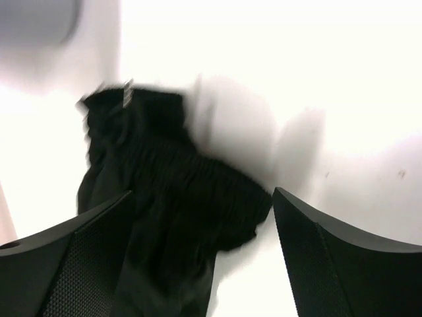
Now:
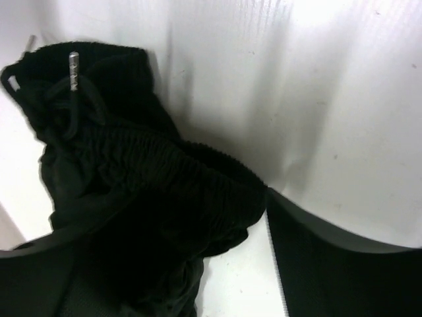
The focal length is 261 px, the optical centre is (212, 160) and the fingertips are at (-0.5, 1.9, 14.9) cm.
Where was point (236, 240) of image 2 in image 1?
[246, 238]
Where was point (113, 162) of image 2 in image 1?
[145, 169]
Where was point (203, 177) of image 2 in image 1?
[214, 176]
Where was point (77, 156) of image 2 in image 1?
[121, 163]
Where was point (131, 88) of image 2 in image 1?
[168, 119]
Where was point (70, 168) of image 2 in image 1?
[112, 175]
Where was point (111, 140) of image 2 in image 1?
[148, 148]
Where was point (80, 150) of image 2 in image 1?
[124, 159]
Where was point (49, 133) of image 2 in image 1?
[104, 142]
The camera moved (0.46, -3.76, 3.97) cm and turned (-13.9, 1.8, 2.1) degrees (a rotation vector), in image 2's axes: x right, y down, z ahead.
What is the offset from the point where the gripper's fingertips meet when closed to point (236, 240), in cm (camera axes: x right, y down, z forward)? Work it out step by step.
Match in image 1: (246, 238)
Lens distortion: small
Without the rotation = (246, 238) rotated by (13.9, -1.8, -2.1) degrees = (238, 171)
Parallax in y = 171 - 240 = -69 px
Pixels from centre = 171 - 160 = 11 px
Depth = (focal length * move down - pixels from centre * move ahead) / parallax = (261 * (-3.76) - 11 * 3.97) / (-69) = (-981.36 - 43.67) / (-69) = -1025.03 / (-69) = 14.9 cm
Right of the camera = (x - centre x) * depth / focal length = (236 - 212) * 14.9 / 261 = 1.4 cm
Down from the camera = (y - centre y) * depth / focal length = (240 - 160) * 14.9 / 261 = 4.6 cm
Offset = (right, down, depth) - fingertips = (1.4, 4.6, 14.9) - (-0.5, 1.9, 14.9) = (1.9, 2.7, 0.0) cm
Between the fingers? maybe
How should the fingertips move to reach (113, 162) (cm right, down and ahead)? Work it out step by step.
Match in image 1: (145, 169)
Lens distortion: small
Without the rotation = (145, 169) rotated by (13.9, -1.8, -2.1) degrees = (134, 107)
Parallax in y = 107 - 162 = -55 px
Pixels from centre = 107 - 160 = -53 px
Depth = (focal length * move down - pixels from centre * move ahead) / parallax = (261 * (-3.76) - (-53) * 3.97) / (-55) = (-981.36 - (-210.41)) / (-55) = -770.95 / (-55) = 14.0 cm
Right of the camera = (x - centre x) * depth / focal length = (113 - 212) * 14.0 / 261 = -5.3 cm
Down from the camera = (y - centre y) * depth / focal length = (162 - 160) * 14.0 / 261 = 0.1 cm
Offset = (right, down, depth) - fingertips = (-5.3, 0.1, 14.0) - (-0.5, 1.9, 14.9) = (-4.8, -1.8, -0.9) cm
Between the fingers? no
